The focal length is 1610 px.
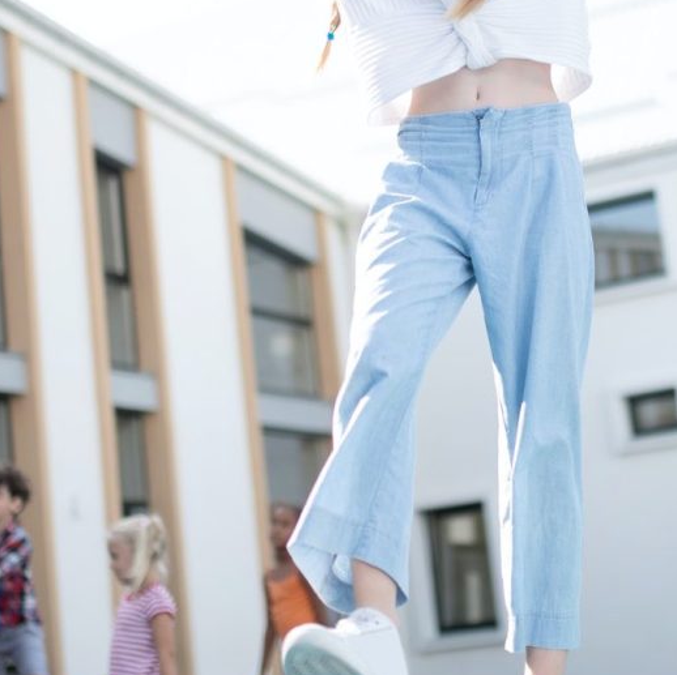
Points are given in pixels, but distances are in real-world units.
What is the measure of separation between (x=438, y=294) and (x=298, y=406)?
13322 millimetres

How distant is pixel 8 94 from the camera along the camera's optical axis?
11927 mm

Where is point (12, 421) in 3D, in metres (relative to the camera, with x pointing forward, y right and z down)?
(11.75, -2.33, 0.59)

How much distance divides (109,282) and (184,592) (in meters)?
2.63

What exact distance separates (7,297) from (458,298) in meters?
9.19

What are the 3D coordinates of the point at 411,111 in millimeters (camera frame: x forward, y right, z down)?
(3089, 139, -436)

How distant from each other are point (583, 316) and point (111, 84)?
10889mm

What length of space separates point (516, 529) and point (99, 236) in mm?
10425

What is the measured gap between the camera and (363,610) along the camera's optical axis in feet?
9.11

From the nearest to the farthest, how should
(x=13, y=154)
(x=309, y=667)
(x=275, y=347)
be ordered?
(x=309, y=667), (x=13, y=154), (x=275, y=347)

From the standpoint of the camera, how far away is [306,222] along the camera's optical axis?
17.2 meters

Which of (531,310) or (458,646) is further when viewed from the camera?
(458,646)

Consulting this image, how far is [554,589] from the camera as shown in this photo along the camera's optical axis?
2.97 metres

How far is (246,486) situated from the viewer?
14.8m

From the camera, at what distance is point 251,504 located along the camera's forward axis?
583 inches

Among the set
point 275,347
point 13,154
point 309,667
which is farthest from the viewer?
point 275,347

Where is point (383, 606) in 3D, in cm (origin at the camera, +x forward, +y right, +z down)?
(284, 8, 47)

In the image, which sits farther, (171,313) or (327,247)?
(327,247)

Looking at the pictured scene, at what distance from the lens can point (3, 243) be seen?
11.8 metres

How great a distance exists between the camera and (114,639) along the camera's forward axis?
6.19 metres

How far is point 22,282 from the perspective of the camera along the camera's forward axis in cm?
1173

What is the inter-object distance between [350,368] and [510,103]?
59cm

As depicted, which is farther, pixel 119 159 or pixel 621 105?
pixel 621 105
